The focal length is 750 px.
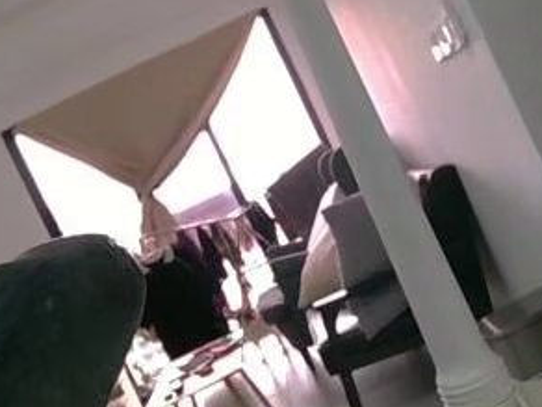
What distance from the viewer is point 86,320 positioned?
0.08 meters

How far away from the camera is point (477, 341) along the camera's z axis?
58.7 centimetres

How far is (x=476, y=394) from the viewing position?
550 mm

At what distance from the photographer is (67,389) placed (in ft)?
0.26

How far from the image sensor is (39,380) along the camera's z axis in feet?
0.24

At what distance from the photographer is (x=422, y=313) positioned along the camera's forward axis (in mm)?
606

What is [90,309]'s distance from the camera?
0.09 meters

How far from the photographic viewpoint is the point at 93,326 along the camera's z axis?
8.6cm
